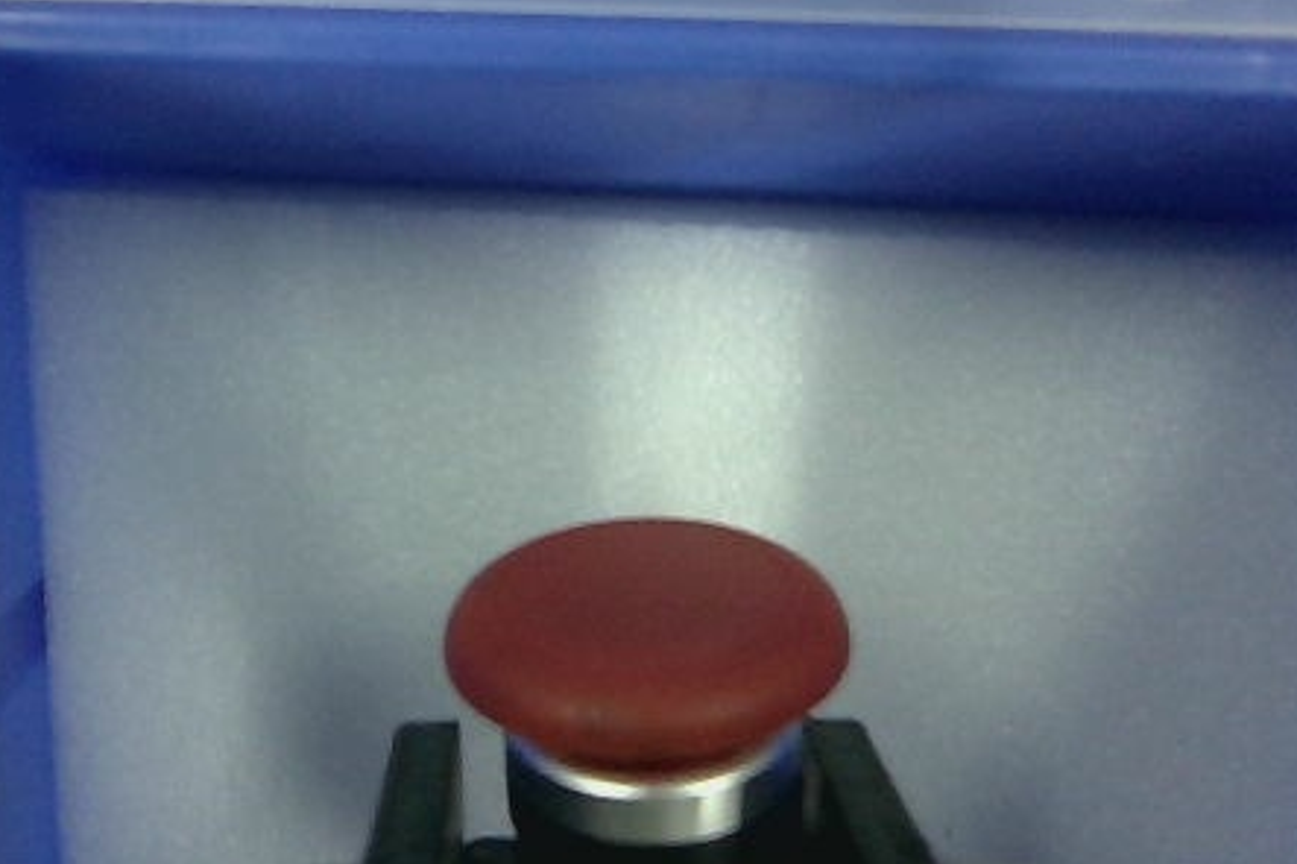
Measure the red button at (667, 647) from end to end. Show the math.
Real span ≈ 4.0 cm
Endpoints: (446, 647), (847, 647)
Span in the image = 847 - 446 = 401 px
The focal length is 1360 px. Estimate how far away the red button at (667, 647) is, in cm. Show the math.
Distance from the camera = focal length · real span / span in the image = 1360 · 4.0 / 401 = 13.6 cm
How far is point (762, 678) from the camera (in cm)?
13.1
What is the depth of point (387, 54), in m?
0.131
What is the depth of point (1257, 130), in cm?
13.6
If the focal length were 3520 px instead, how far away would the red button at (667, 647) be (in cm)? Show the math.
Distance from the camera = focal length · real span / span in the image = 3520 · 4.0 / 401 = 35.1 cm
